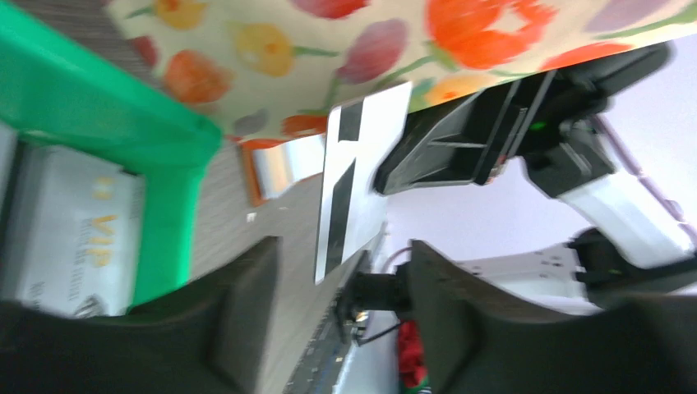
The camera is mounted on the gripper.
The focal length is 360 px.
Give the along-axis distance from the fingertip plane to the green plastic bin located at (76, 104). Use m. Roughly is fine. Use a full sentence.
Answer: The gripper's remaining advance to be level with the green plastic bin located at (76, 104) is 0.03 m.
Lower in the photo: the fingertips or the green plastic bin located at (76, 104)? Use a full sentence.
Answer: The fingertips are lower in the photo.
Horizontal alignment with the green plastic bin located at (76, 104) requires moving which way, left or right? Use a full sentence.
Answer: The green plastic bin located at (76, 104) is positioned to the gripper's left.
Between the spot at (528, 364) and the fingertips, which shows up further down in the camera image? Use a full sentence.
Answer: In the camera image, the spot at (528, 364) appears further down.
